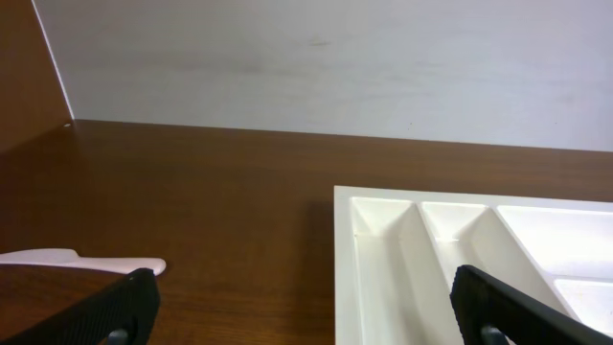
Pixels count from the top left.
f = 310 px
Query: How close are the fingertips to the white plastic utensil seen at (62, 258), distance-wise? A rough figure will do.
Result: 34 centimeters
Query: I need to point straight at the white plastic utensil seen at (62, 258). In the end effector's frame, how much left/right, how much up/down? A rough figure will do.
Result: 26 centimeters to the left and 15 centimeters down
